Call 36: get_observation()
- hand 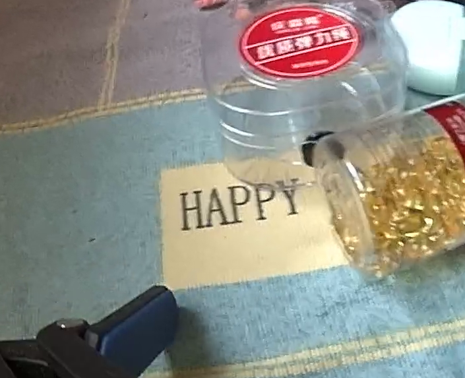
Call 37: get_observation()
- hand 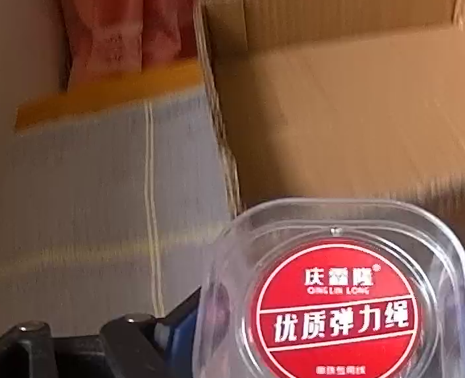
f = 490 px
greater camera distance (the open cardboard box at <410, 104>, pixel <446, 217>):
The open cardboard box at <410, 104>
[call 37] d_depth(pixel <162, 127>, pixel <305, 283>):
0.277 metres
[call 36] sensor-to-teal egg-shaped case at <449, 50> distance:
0.188 metres
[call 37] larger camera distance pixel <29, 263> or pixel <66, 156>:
Pixel <66, 156>
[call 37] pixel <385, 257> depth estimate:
0.119 metres
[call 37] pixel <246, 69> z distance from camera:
0.410 metres
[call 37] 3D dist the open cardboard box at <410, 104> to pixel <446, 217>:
0.151 metres
